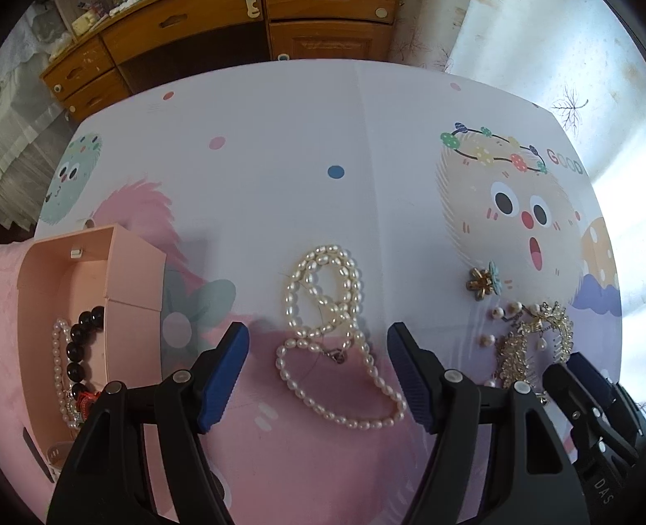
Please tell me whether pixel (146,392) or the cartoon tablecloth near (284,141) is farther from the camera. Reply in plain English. Farther: the cartoon tablecloth near (284,141)
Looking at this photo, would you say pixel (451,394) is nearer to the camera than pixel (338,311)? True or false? True
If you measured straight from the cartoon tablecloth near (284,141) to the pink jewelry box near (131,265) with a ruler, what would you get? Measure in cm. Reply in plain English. It comes to 13 centimeters.
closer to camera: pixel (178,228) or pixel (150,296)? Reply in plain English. The closer one is pixel (150,296).
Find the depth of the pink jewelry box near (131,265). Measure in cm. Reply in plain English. About 10 centimeters.
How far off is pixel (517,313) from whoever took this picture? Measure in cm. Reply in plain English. Depth: 13 centimeters.
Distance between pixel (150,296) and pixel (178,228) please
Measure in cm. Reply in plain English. ~5 centimeters
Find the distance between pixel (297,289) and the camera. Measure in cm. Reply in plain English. Looks like 13 centimeters.
